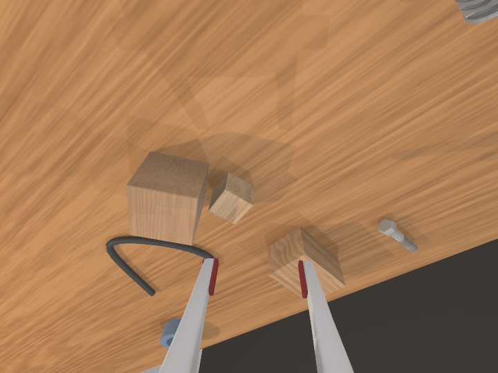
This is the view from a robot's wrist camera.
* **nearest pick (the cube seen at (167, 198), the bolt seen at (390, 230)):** The cube.
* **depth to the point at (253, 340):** 73.7 centimetres.
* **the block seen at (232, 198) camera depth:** 19.4 centimetres.
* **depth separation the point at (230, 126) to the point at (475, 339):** 26.3 centimetres.
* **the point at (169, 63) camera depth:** 16.6 centimetres.
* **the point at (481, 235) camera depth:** 23.8 centimetres.
